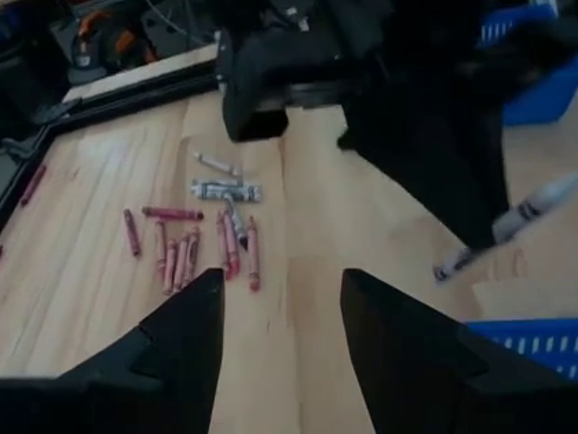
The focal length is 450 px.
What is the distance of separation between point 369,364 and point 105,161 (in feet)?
2.001

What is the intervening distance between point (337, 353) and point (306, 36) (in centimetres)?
24.0

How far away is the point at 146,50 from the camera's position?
2.218 m

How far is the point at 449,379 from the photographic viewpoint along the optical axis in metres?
0.064

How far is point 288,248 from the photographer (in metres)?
0.419

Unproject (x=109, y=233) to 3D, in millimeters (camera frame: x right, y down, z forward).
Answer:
(-209, 19, 501)

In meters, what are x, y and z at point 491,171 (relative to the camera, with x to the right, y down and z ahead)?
(0.085, -0.019, 0.196)

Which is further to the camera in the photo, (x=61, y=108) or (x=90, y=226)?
(x=61, y=108)

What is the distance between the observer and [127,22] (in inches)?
85.41

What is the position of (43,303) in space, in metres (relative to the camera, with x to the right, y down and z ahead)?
(-0.258, 0.091, 0.446)

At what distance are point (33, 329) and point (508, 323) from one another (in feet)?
1.355

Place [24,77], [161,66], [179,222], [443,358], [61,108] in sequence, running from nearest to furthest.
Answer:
[443,358], [179,222], [61,108], [161,66], [24,77]

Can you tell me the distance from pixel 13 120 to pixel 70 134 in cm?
244.5

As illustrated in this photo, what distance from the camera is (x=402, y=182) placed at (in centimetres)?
21.1

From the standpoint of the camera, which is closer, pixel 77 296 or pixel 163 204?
pixel 77 296

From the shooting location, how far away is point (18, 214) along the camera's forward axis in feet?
1.907

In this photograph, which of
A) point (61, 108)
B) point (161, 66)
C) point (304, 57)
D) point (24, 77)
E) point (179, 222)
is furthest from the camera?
point (24, 77)

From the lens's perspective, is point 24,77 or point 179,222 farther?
point 24,77

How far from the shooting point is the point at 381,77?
179 millimetres

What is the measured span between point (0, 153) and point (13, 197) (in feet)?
8.592

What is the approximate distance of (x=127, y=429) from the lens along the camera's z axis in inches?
1.58

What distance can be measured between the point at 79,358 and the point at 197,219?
0.588 ft

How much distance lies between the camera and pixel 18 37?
2.603 meters
